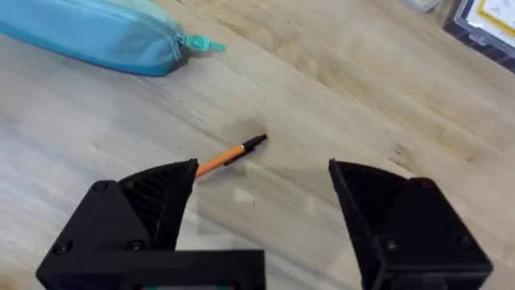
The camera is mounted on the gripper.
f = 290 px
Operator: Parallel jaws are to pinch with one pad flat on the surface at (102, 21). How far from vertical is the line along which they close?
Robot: 61 degrees.
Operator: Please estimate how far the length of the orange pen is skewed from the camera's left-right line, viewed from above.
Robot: 28 degrees.
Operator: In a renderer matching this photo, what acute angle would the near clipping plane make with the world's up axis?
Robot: 83 degrees.
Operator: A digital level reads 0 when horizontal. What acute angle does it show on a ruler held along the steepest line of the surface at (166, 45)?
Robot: 65 degrees.
